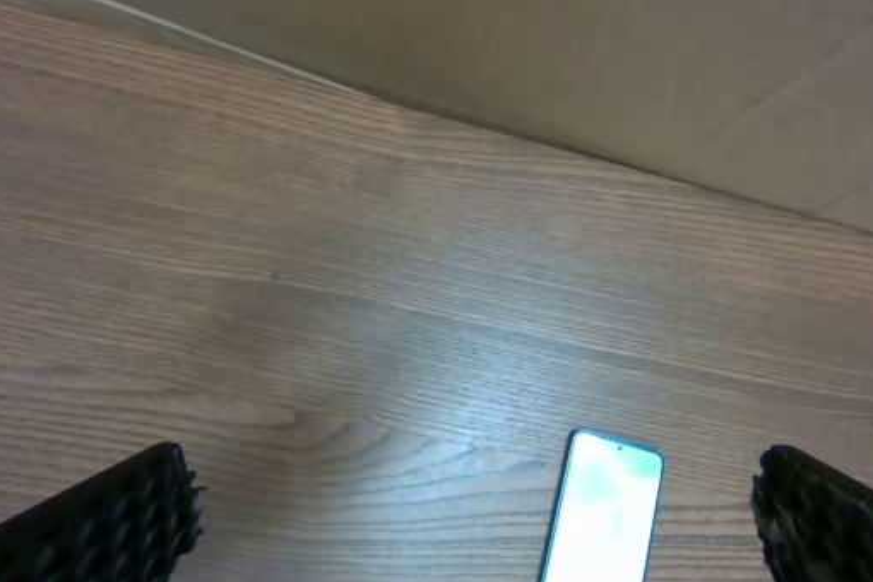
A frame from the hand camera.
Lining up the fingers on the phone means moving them 4.2 inches to the right and 10.3 inches down.
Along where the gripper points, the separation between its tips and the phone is 8.6 inches.
